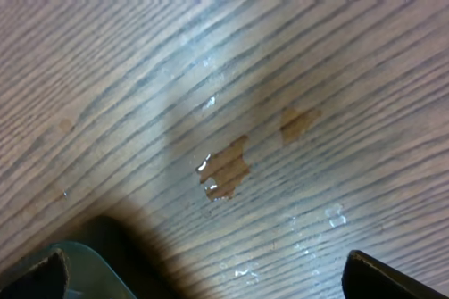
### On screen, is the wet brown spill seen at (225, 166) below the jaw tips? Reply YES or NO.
NO

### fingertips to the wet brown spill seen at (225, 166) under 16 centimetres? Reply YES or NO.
YES

